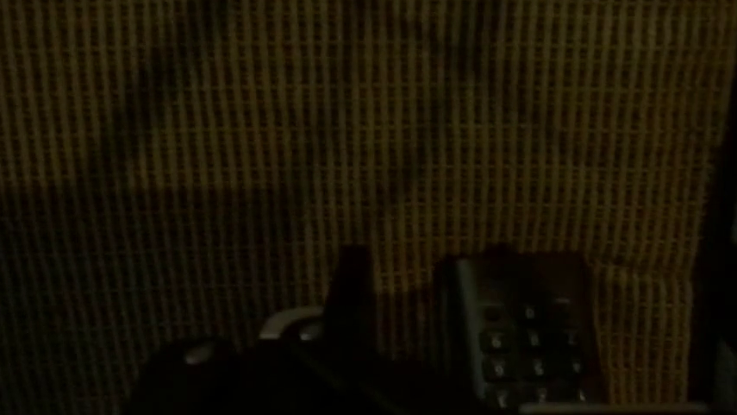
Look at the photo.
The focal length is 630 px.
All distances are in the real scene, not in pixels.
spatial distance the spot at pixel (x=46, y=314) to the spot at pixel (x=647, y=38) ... 24.0 cm
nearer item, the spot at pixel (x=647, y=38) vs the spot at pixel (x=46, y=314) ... The spot at pixel (x=647, y=38)
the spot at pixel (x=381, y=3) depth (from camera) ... 20.8 cm
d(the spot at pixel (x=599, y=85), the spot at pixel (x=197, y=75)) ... 13.8 cm
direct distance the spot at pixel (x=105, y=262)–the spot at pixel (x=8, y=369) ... 6.0 cm
